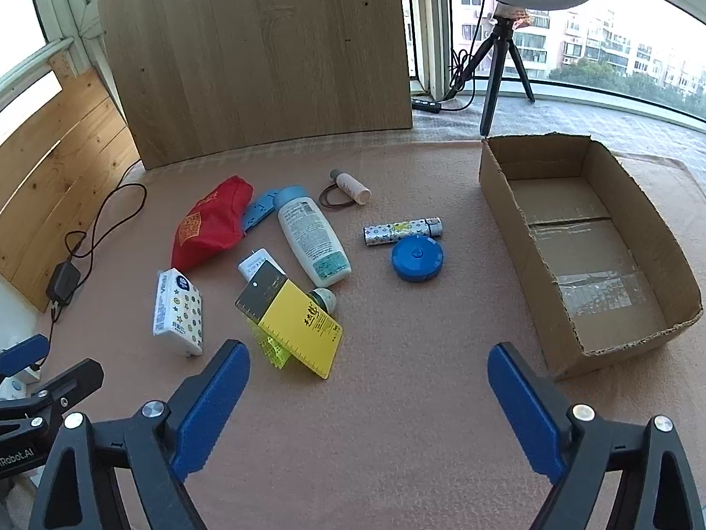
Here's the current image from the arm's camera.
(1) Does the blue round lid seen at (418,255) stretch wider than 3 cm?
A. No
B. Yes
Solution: B.
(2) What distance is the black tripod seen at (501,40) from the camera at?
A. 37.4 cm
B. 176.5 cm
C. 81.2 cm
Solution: A.
